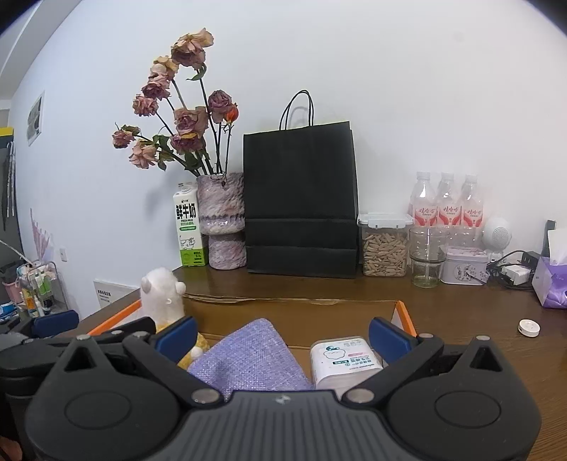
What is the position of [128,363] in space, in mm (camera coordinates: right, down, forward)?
(-52, 36, 73)

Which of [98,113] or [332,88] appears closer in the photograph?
[332,88]

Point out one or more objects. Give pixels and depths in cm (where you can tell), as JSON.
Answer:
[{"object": "small white disc", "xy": [529, 327]}, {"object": "wooden desk", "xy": [461, 319], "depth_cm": 33.6}, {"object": "glass", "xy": [427, 257]}, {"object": "purple woven pouch", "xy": [252, 358], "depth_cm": 21.1}, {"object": "tin", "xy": [464, 266], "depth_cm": 44.8}, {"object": "tissue box", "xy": [553, 284]}]

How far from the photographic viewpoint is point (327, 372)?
8.53 inches

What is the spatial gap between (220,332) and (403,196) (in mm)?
502

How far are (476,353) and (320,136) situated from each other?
20.20 inches

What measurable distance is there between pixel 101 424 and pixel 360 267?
0.582 m

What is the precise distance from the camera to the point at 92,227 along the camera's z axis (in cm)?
100.5

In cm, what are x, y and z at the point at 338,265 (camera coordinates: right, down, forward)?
(11.5, 2.1, 55.2)

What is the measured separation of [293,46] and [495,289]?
75.7 centimetres

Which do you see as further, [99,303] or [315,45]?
[99,303]

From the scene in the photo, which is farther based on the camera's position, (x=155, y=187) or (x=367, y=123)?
(x=155, y=187)

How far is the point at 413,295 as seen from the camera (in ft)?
1.447

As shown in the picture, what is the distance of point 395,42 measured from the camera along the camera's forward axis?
45.5 centimetres

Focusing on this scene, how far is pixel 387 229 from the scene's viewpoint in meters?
0.508

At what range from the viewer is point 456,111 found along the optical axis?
0.465 m

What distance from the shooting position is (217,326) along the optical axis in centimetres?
34.6

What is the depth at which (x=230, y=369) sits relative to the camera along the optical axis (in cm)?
19.6
